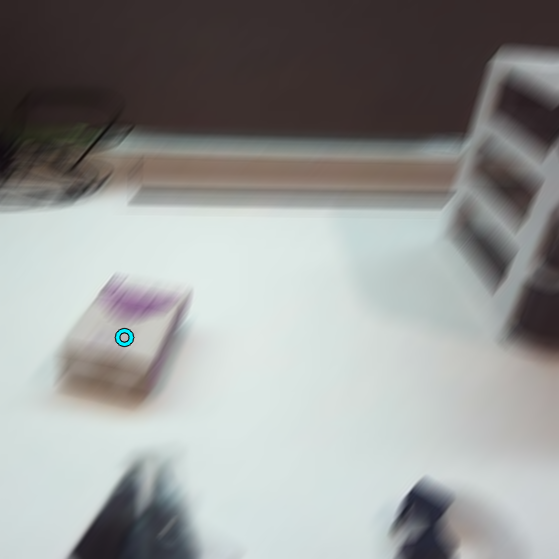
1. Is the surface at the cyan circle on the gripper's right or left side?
I'd say left.
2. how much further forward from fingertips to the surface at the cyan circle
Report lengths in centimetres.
20.5 cm forward.
